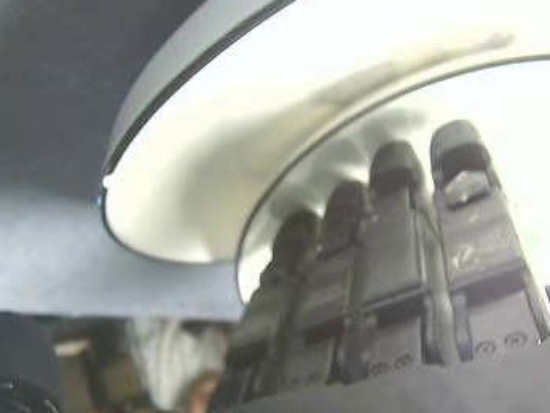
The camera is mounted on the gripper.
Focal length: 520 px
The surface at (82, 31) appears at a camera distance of 11.7 cm.
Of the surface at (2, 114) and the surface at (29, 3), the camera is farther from the surface at (2, 114).
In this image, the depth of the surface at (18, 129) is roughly 13.9 cm.
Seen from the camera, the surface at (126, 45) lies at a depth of 12.5 cm.
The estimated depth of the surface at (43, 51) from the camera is 11.8 cm.
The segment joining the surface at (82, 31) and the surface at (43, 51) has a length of 1.0 cm.
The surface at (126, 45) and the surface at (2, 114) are 3.6 cm apart.
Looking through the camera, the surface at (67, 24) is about 11.4 cm away.
